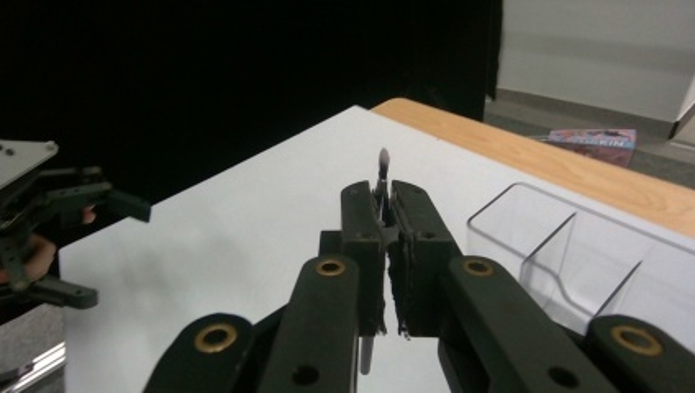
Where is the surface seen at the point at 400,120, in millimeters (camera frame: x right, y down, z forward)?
(94, -131, 619)

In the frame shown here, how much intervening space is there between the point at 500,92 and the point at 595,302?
1797mm

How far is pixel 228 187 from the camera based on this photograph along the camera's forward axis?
51.3 cm

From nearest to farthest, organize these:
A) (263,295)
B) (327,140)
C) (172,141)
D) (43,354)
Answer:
(263,295) → (327,140) → (172,141) → (43,354)

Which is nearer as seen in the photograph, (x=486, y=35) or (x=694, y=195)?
(x=694, y=195)

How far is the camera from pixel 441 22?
4.252 ft

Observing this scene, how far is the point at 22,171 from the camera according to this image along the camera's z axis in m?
0.255

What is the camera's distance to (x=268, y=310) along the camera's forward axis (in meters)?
0.337

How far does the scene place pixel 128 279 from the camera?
1.321 ft

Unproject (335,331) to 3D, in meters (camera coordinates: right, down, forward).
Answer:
(-0.002, 0.021, 0.055)

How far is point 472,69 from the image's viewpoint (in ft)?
4.444

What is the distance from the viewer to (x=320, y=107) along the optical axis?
3.853ft

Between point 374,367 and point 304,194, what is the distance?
249 millimetres

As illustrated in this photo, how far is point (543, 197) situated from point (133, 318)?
1.276 feet

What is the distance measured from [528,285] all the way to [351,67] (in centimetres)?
110.2

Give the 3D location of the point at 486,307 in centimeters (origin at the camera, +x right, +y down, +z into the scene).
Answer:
(2.3, 1.9, 5.9)

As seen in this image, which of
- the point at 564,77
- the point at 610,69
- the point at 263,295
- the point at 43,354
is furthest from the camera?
the point at 564,77

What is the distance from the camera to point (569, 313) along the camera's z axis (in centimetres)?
20.2

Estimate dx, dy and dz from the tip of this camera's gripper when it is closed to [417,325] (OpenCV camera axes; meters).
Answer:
(0.007, 0.023, -0.030)

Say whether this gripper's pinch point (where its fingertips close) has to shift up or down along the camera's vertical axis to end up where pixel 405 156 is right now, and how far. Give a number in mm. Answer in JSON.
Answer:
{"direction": "up", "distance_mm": 61}

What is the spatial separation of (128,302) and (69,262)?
0.444 feet

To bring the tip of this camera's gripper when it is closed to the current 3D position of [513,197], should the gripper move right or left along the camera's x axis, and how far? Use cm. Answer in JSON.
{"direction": "right", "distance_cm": 11.4}

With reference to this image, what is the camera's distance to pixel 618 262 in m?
0.230

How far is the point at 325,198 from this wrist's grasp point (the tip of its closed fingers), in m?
0.343

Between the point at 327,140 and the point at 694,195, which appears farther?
the point at 327,140

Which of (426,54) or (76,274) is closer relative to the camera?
(76,274)

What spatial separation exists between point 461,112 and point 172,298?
1382mm
